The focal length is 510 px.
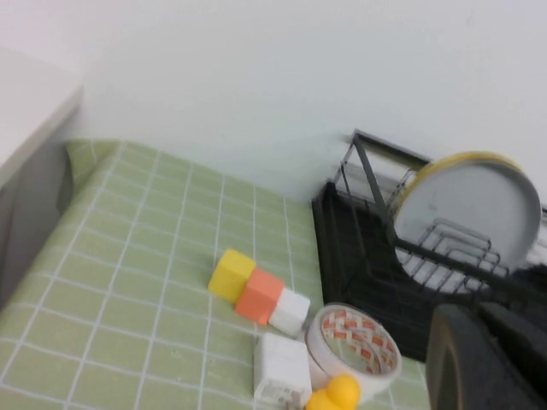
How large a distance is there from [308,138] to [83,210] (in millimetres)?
350

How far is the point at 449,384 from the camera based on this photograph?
0.315 ft

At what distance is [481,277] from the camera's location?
0.55m

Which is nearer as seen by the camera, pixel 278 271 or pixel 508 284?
pixel 508 284

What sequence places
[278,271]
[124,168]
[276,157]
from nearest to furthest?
[278,271], [124,168], [276,157]

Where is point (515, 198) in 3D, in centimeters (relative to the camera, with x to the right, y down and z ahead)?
(33.6, -1.8, 71.3)

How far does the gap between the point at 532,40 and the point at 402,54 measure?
0.581 ft

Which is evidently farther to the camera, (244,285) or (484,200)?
(484,200)

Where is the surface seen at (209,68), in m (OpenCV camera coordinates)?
(-0.085, -0.201, 0.726)

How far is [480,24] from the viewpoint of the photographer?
0.70 metres

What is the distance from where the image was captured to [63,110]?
0.71 m

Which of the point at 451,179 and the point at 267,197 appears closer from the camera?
the point at 451,179

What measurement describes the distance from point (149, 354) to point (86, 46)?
45.7 centimetres

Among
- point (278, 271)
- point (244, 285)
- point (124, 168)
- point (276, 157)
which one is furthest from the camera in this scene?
point (276, 157)

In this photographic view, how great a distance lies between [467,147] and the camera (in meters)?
0.80

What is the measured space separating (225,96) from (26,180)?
0.34 m

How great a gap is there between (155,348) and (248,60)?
16.94 inches

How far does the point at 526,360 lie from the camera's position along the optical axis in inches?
3.50

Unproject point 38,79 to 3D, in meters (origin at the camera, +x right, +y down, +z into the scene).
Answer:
(-0.327, -0.188, 0.735)

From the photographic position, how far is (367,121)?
77.3cm

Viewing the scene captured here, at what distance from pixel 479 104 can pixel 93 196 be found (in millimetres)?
555

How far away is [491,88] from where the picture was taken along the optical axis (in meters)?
0.75

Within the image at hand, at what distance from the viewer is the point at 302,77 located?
73.6cm
